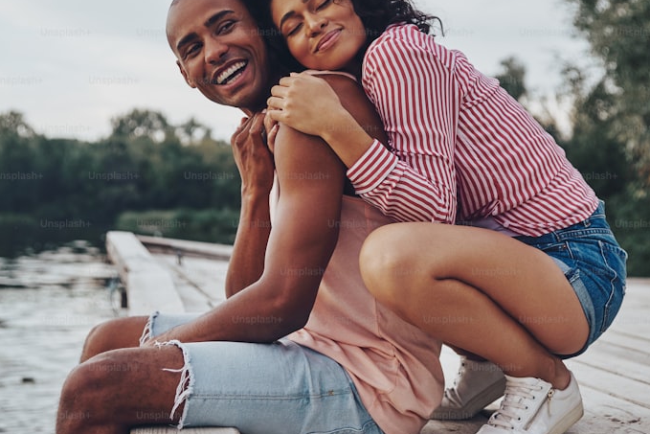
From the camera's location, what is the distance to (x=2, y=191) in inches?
1425

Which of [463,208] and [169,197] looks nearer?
[463,208]

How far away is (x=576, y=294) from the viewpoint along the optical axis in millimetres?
1850

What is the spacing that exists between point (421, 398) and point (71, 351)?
5357 mm

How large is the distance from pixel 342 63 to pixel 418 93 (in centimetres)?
32

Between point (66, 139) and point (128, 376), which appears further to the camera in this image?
point (66, 139)

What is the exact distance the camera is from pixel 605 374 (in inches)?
110

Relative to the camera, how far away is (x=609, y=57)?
8.68m

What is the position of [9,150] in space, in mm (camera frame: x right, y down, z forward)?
(-15052, -3160, 40147)

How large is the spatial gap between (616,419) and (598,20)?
25.6 ft

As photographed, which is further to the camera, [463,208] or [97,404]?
[463,208]

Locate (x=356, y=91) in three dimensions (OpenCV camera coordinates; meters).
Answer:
(0.07, -0.28, 1.84)

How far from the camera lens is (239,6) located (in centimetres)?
215

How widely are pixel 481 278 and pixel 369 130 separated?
1.29 ft

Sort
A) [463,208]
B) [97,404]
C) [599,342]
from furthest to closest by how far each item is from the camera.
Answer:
1. [599,342]
2. [463,208]
3. [97,404]

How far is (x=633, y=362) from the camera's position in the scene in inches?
119

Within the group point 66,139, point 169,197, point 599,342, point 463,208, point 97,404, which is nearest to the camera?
point 97,404

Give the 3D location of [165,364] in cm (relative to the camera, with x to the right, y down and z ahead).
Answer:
(-31, 28, 162)

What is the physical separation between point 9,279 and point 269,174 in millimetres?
10416

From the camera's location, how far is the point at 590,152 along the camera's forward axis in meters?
17.8

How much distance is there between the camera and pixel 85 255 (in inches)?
655

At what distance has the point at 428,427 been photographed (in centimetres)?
209

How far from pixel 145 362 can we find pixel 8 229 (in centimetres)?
2894
